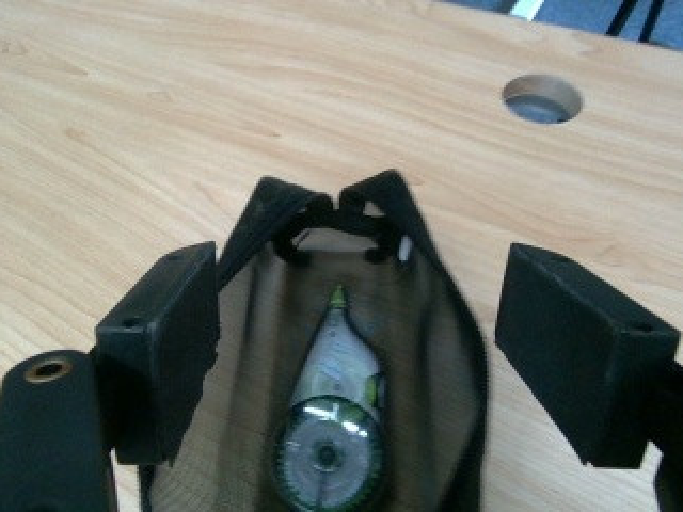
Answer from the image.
Work out how far the spot at x=150, y=58 is from the camera's viewpoint.
0.356 metres
Work out how far the spot at x=231, y=131 is from the camera's viewpoint.
0.306 metres
Work out how far the spot at x=148, y=133 is from the camera's viewpoint.
0.309 metres
